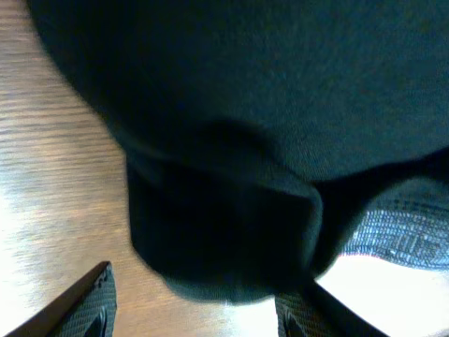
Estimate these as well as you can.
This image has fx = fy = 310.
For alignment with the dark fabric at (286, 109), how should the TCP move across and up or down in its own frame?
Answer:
right 1.2 inches and up 1.8 inches
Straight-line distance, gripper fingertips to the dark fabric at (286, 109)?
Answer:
2.5 inches
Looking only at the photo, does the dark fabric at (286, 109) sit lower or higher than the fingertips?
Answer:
higher
